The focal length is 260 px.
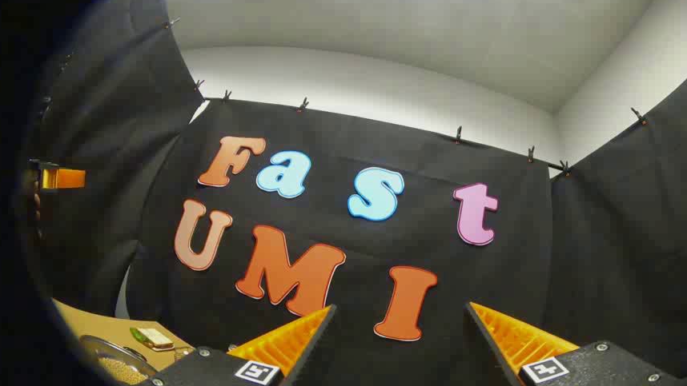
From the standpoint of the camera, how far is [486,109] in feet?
6.706

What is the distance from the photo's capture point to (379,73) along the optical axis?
7.518 feet

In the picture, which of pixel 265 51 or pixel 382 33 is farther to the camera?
pixel 265 51

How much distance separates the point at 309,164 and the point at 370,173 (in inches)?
10.34

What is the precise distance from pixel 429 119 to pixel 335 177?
137.9 cm

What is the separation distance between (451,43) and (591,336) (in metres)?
2.630

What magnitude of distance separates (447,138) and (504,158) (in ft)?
0.954

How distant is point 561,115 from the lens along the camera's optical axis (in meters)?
1.782

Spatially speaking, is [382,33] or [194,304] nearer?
[194,304]

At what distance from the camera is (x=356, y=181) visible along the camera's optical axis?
1011mm

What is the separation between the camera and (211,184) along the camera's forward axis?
3.609 ft

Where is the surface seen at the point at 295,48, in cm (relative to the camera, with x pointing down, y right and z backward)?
(-188.8, -66.9, -256.8)

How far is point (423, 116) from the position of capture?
6.681 ft

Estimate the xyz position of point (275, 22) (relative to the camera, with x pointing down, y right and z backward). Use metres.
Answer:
(-2.161, -0.927, -2.279)

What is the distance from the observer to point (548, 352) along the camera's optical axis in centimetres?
6.3

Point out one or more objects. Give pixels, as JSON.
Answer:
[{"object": "pot", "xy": [114, 352]}]

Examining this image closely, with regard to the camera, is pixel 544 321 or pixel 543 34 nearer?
pixel 544 321

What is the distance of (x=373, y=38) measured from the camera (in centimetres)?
218.9
